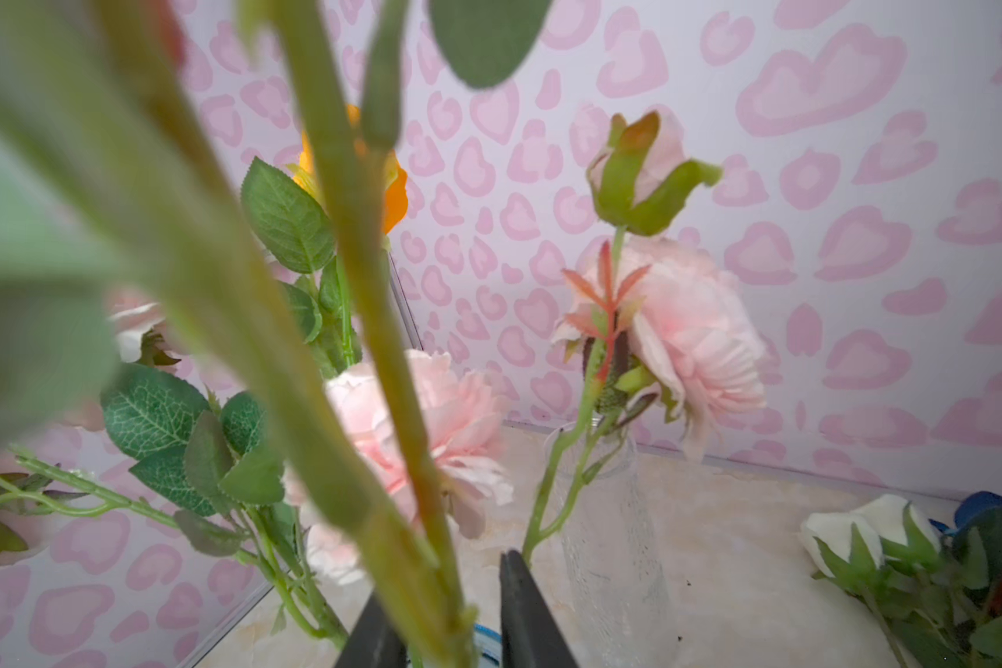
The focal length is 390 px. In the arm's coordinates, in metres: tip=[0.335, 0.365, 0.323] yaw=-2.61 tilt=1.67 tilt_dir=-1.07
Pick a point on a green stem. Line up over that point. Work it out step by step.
Green stem: at (868, 595)
Where the gripper would land: (446, 574)
Gap right in the image ≈ 0.254 m
Gap up in the image ≈ 0.148 m (as if seen from straight overhead; perspective puts the point's pixel below the landing spot)
Image right, in the arm's axes = (cos(yaw), sin(yaw)) = (cos(-2.61), sin(-2.61)) = (-0.862, -0.507)
Image up, in the arm's axes = (-sin(yaw), cos(yaw)) = (0.507, -0.862)
Move = gap right × image right + gap up × image up = 0.254 × (-0.862, -0.507) + 0.148 × (0.507, -0.862) = (-0.144, -0.256) m
Goal = tip + move = (0.335, 0.365) + (-0.144, -0.256) = (0.191, 0.109) m
Distance to move = √((-0.144)² + (-0.256)²) = 0.294 m
Lined up already (within 0.02 m)? 0.294 ≥ 0.02, so no
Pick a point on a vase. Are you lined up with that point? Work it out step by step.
Vase: at (619, 588)
Where the gripper would land: (446, 574)
Gap right in the image ≈ 0.067 m
Gap up in the image ≈ 0.143 m (as if seen from straight overhead; perspective puts the point's pixel below the landing spot)
Image right, in the arm's axes = (cos(yaw), sin(yaw)) = (cos(-2.61), sin(-2.61)) = (-0.862, -0.507)
Image up, in the arm's axes = (-sin(yaw), cos(yaw)) = (0.507, -0.862)
Move = gap right × image right + gap up × image up = 0.067 × (-0.862, -0.507) + 0.143 × (0.507, -0.862) = (0.015, -0.157) m
Goal = tip + move = (0.335, 0.365) + (0.015, -0.157) = (0.350, 0.208) m
Distance to move = √(0.015² + (-0.157)²) = 0.158 m
Lined up (within 0.02 m)? 0.158 ≥ 0.02, so no
